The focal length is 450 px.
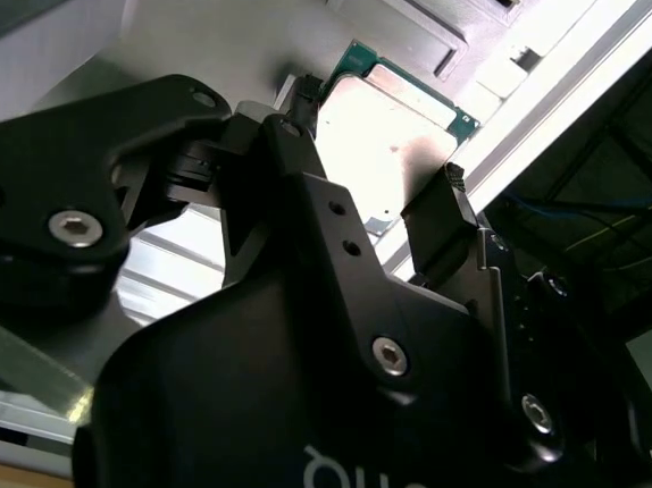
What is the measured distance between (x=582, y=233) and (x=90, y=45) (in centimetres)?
141.9

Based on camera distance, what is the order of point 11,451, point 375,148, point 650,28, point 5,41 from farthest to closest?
point 11,451, point 650,28, point 375,148, point 5,41

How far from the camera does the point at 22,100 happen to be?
0.12 meters

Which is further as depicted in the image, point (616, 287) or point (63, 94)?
point (616, 287)

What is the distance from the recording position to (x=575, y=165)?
3.701ft

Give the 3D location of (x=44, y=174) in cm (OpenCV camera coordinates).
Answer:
(-4.3, -1.1, 6.9)

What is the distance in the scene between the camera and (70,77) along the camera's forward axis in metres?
0.21

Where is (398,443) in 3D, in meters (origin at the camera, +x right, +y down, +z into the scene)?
(0.011, 0.030, 0.067)

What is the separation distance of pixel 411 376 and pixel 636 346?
4.421 ft

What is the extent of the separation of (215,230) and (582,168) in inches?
45.52

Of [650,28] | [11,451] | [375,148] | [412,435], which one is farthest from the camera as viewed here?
[11,451]

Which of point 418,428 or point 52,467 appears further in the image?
point 52,467

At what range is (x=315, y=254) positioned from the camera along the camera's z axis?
0.264 ft

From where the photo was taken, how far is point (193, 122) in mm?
101

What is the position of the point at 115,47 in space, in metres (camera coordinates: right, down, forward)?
(-0.092, -0.086, 0.198)

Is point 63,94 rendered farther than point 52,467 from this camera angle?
No

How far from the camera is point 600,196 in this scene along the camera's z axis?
120.6cm

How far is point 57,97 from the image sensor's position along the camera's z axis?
0.21 m

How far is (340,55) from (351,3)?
0.078ft

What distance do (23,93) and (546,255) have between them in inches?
56.51

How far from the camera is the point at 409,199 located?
0.17 m

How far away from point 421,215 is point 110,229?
11.4 cm

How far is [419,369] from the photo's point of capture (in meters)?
0.07
